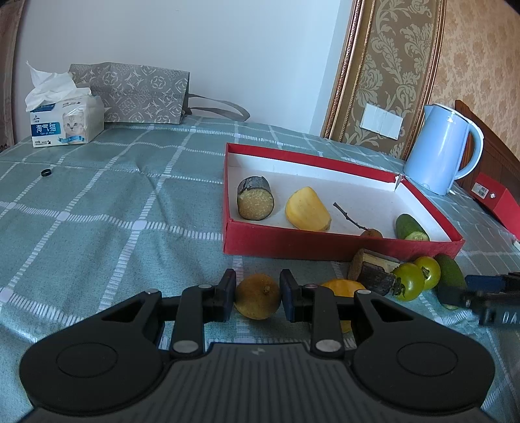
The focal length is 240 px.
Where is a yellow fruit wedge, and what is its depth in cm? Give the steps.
Pixel: (305, 210)
Edges: (291, 223), (322, 203)
Span in the image = sqrt((322 - 291)^2 + (223 - 203)^2) = 37 px
Real span: about 3.7 cm
Distance = focal length * real span / span in the image = 240 * 3.7 / 37 = 24.0 cm
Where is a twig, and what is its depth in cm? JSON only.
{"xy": [334, 204], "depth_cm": 30.3}
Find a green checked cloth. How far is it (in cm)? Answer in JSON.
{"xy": [125, 215], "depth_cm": 20.7}
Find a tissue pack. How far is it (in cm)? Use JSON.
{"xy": [73, 121], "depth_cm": 29.6}
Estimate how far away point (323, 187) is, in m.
0.342
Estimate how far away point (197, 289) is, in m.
0.098
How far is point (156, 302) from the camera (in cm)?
8.5
